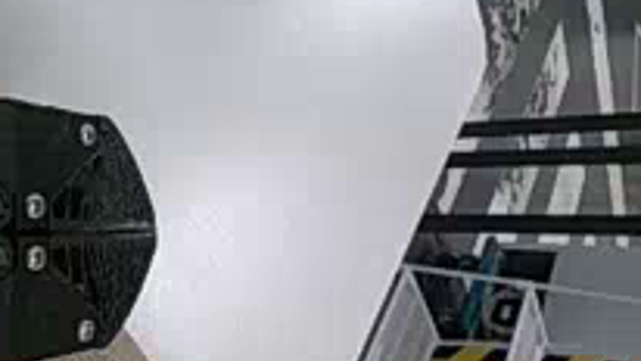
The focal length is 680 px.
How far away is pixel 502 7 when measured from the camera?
2.979 meters

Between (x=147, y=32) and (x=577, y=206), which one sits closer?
(x=147, y=32)

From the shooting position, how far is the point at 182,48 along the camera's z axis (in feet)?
1.008

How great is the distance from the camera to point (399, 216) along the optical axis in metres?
0.479

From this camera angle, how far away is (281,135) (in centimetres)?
36.4

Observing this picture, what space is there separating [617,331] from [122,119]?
216.8 centimetres

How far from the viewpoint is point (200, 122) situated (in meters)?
0.315

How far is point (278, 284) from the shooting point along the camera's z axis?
1.175 ft

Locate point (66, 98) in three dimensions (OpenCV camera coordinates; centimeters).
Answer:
(-9.1, -2.9, 25.7)

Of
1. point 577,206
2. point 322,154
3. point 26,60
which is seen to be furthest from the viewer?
point 577,206

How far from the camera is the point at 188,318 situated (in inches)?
11.90

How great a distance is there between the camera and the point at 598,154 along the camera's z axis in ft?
6.687

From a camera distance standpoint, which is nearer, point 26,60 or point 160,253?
point 26,60

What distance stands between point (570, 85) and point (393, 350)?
8.237ft

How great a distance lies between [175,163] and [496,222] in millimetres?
1820

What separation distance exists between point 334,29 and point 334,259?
0.451 ft

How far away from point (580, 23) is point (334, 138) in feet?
13.710

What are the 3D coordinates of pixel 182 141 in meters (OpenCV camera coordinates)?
(-0.060, -0.017, 0.305)

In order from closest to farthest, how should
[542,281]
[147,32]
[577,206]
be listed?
[147,32] → [542,281] → [577,206]

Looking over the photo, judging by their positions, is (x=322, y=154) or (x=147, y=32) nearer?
(x=147, y=32)

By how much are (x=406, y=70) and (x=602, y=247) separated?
2142mm

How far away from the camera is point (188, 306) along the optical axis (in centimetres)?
30.3

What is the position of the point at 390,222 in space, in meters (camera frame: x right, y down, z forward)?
(0.049, 0.030, 0.466)
